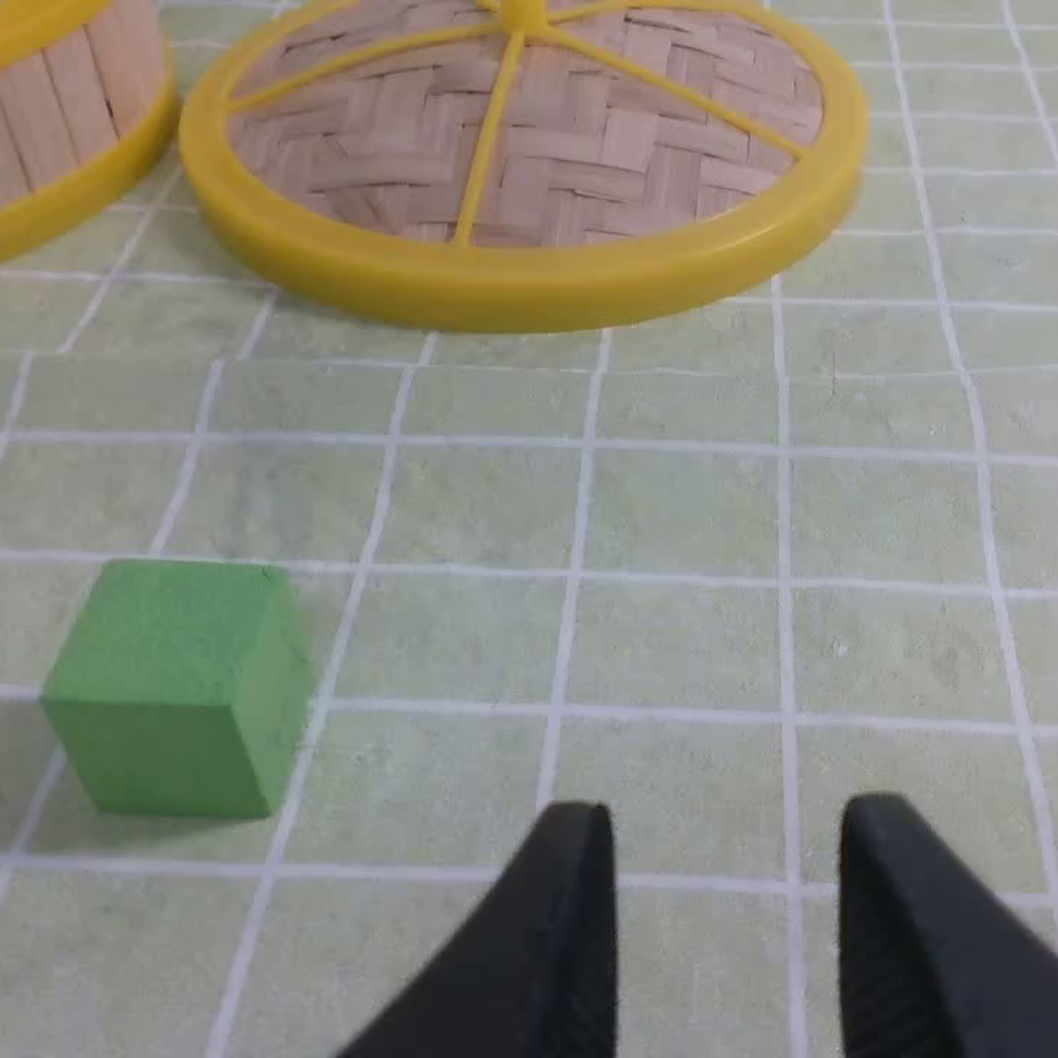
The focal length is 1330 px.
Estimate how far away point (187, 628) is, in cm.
24.3
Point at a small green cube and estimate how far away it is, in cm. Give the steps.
Pixel: (175, 695)
Opposite edges: (48, 683), (309, 694)
Span in the image = √((309 - 48)² + (694 - 683)²) = 261 px
Physical span ≈ 5.0 cm
Distance = focal length · physical span / span in the image = 1330 · 5.0 / 261 = 25.5 cm
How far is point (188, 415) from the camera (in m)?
0.338
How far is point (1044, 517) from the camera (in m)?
0.318
